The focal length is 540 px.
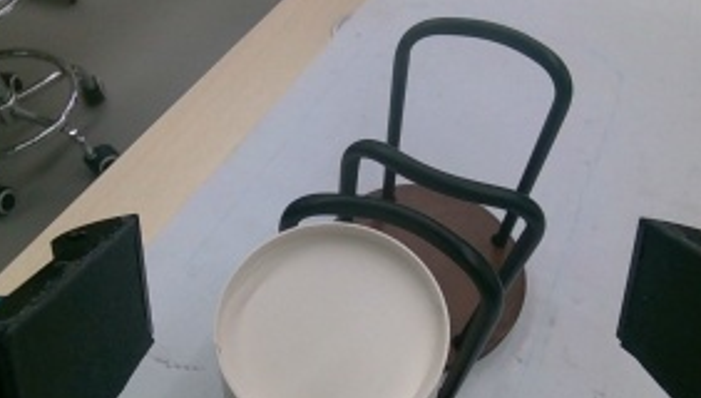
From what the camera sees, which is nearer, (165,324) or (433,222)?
(433,222)

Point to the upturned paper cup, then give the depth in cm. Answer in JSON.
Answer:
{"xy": [331, 359], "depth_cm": 11.6}

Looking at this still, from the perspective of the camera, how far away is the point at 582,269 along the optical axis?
0.295 meters

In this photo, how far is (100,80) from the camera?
129.3 cm

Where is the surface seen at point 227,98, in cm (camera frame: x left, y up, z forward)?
(9.0, 7.3, 39.5)

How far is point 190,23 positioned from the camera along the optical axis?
1.433 meters

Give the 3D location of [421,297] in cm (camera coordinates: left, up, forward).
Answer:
(-1.7, -2.3, 12.6)

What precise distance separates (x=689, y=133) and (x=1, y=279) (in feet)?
1.444

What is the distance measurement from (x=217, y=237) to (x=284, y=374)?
0.641 feet

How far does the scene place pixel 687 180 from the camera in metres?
0.339

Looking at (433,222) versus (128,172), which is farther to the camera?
(128,172)

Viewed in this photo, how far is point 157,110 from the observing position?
123.7cm

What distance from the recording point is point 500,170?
33.7 centimetres

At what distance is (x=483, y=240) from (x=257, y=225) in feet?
0.410

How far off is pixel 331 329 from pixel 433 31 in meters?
0.137

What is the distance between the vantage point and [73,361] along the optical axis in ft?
0.236

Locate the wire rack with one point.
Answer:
[550,128]

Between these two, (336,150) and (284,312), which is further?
(336,150)

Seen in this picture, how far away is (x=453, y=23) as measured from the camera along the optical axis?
210 mm
